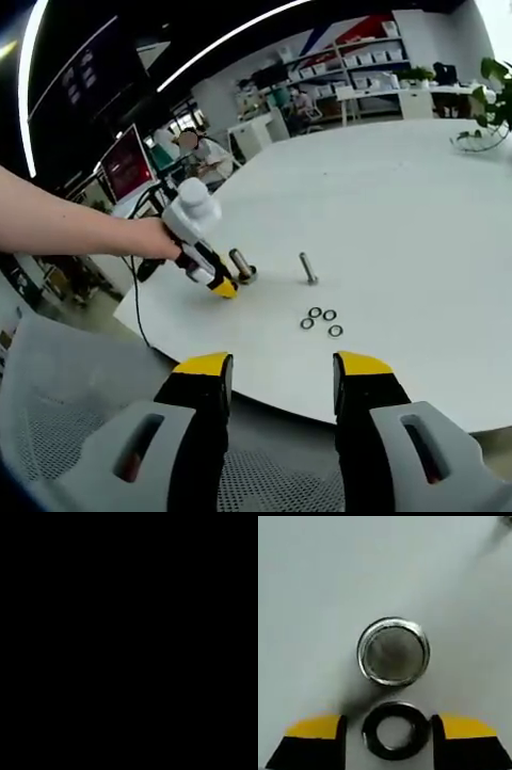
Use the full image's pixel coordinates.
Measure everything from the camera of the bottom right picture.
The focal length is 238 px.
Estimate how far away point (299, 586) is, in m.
0.140
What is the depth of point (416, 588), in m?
0.139
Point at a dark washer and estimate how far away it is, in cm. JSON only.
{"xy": [394, 732], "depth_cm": 12.5}
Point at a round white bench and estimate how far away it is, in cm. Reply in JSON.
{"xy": [292, 517], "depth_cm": 14.9}
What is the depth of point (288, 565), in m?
0.143
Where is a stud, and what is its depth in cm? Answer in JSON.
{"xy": [394, 651], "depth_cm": 13.1}
